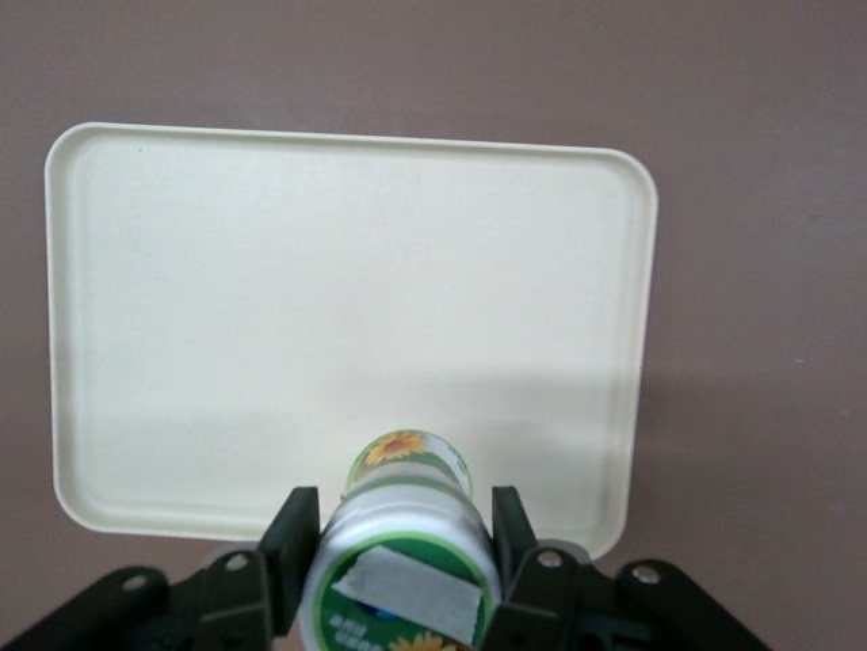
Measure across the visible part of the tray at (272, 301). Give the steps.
Real size ~ 39.4 cm
Edges: (50, 325), (641, 355)
Apparent size = sqrt((641 - 50)**2 + (355 - 325)**2) = 592 px
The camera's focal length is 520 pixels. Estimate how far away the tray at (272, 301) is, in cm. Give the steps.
Distance from the camera = focal length * real size / apparent size = 520 * 39.4 / 592 = 34.6 cm
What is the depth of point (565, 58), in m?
0.326
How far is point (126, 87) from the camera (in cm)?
33.6
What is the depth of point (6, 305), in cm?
35.2
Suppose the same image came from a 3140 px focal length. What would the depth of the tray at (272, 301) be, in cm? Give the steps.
Distance from the camera = focal length * real size / apparent size = 3140 * 39.4 / 592 = 209.0 cm
